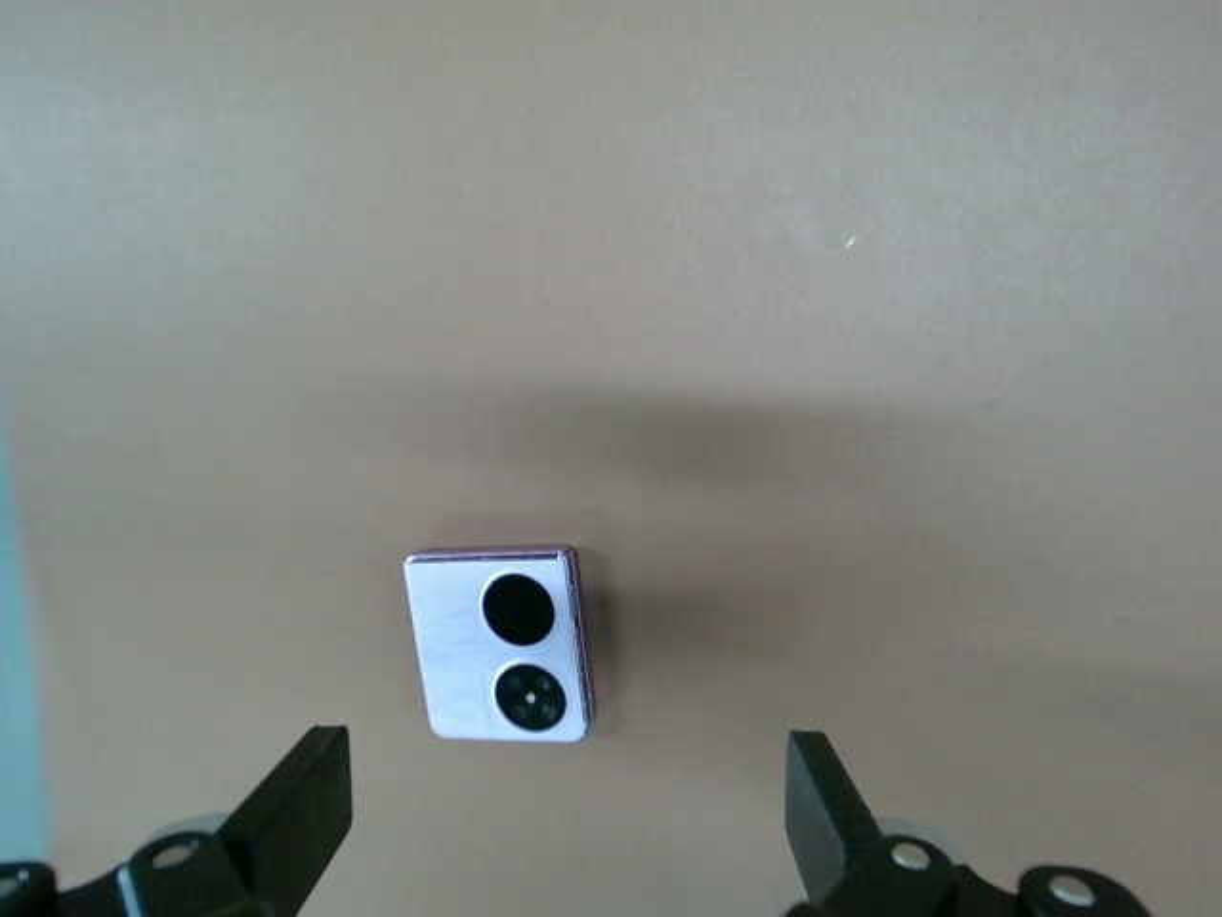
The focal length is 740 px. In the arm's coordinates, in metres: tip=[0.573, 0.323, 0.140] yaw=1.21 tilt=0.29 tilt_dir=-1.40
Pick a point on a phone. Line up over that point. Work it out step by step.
Phone: at (501, 640)
Going straight down, the gripper lands at: (682, 535)
Offset right in the picture ≈ -0.075 m
Offset up in the picture ≈ -0.047 m
Picture right, in the arm's axes = (cos(yaw), sin(yaw)) = (cos(1.21), sin(1.21)) = (0.353, 0.936)
Picture up, in the arm's axes = (-sin(yaw), cos(yaw)) = (-0.936, 0.353)
Move = offset right × picture right + offset up × picture up = -0.075 × (0.353, 0.936) + (-0.047) × (-0.936, 0.353) = (0.018, -0.087) m
New position = tip + move = (0.573, 0.323) + (0.018, -0.087) = (0.591, 0.236) m
Distance to move = √(0.018² + (-0.087)²) = 0.089 m
Lined up before the move (within 0.02 m)? 0.089 ≥ 0.02, so no
